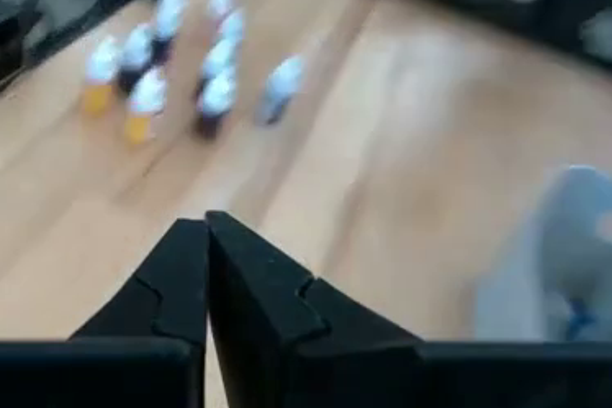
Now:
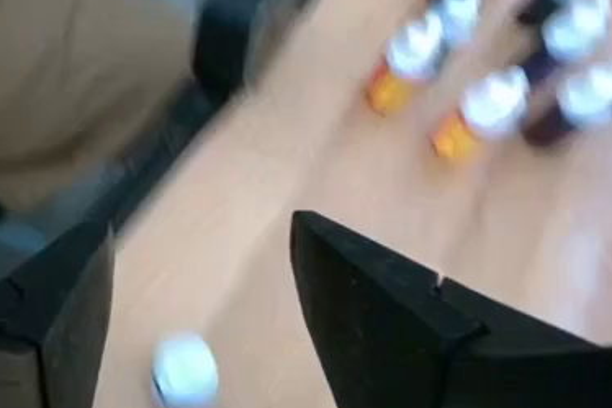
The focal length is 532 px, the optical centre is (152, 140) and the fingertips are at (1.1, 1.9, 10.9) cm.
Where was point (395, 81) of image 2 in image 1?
[94, 88]
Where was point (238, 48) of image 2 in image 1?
out of view
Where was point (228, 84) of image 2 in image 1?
out of view
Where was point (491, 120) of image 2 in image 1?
[150, 107]
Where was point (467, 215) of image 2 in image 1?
[139, 174]
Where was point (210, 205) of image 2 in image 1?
out of view
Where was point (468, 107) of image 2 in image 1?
[134, 98]
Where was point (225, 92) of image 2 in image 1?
out of view
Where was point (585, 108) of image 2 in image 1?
[214, 102]
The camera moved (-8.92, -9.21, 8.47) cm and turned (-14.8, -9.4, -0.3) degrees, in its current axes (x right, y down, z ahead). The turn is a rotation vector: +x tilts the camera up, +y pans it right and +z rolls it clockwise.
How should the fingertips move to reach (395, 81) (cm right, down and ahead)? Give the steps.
Match in image 1: (94, 88)
Lens distortion: small
With the camera's turn undone = (94, 88) rotated by (14.8, 9.4, 0.3) degrees = (182, -57)
Parallax in x = 182 − 395 = -213 px
Pixels from centre = 182 − 152 = 30 px
Depth = (focal length × move right − pixels from centre × move ahead) / parallax = (532 × (-8.92) − 30 × 8.47) / (-213) = (-4745.44 − 254.1) / (-213) = -4999.54 / (-213) = 23.5 cm
Right of the camera = (x − centre x) × depth / focal length = (395 − 152) × 23.5 / 532 = 10.7 cm
Down from the camera = (y − centre y) × depth / focal length = (81 − 140) × 23.5 / 532 = -2.6 cm
From the fingertips = (right, down, depth) − fingertips = (10.7, -2.6, 23.5) − (1.1, 1.9, 10.9) = (9.6, -4.5, 12.6) cm
Between the fingers? no
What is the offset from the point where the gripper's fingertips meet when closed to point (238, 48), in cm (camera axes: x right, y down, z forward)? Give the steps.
Match in image 1: out of view, so can't triangulate
Depth ≈ 21.4 cm
Right of the camera = (x − centre x) × depth / focal length = (238 − 152) × 21.4 / 532 = 3.5 cm
Down from the camera = (y − centre y) × depth / focal length = (48 − 140) × 21.4 / 532 = -3.7 cm
From the fingertips = (right, down, depth) − fingertips = (3.5, -3.7, 21.4) − (1.1, 1.9, 10.9) = (2.4, -5.6, 10.5) cm
Between the fingers? no
